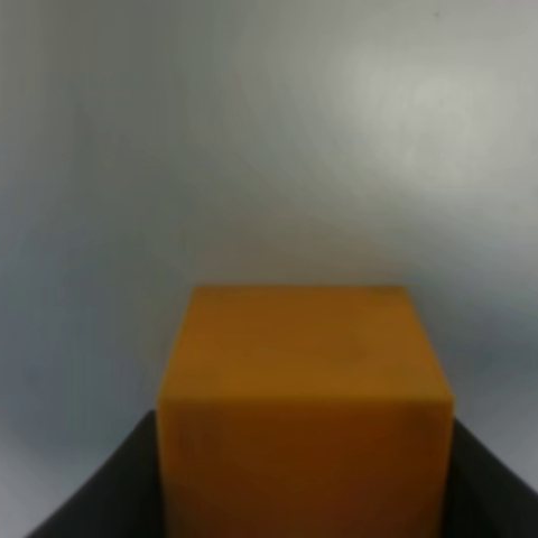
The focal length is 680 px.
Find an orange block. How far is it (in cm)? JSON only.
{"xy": [305, 406], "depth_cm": 9.3}
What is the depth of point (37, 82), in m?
0.126
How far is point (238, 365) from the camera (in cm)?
10.1
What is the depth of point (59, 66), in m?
0.125
